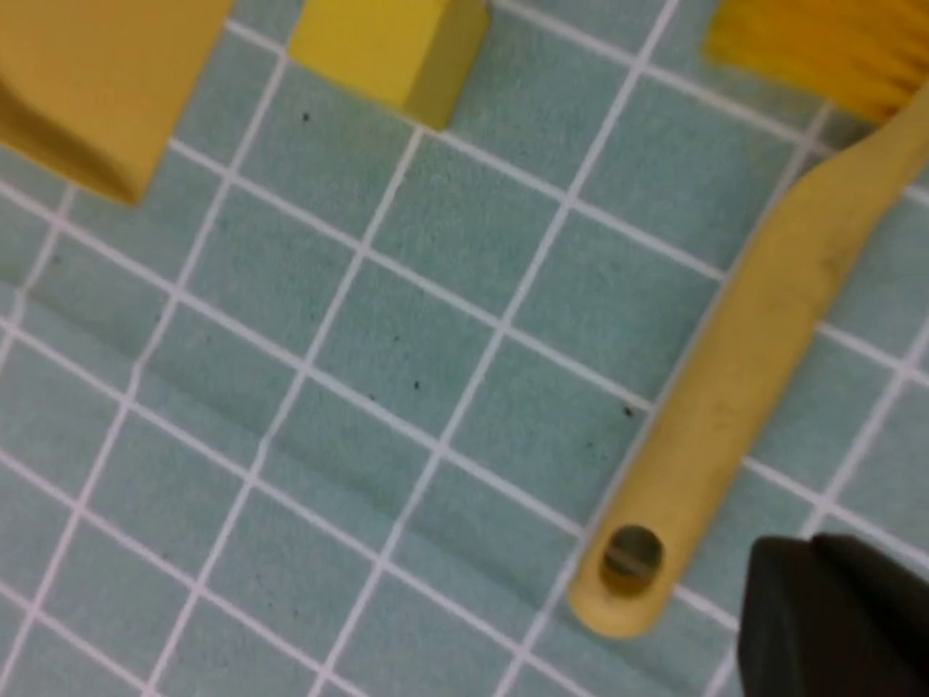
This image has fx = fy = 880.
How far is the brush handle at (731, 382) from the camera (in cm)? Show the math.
Real span ≈ 14.9 cm
Opposite edges: (588, 625), (884, 125)
Span in the image = sqrt((884 - 588)^2 + (625 - 125)^2) = 581 px
Distance from the camera = focal length * real span / span in the image = 880 * 14.9 / 581 = 22.6 cm
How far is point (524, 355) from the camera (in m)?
0.26
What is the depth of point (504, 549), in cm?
26.0
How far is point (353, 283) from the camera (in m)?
0.27
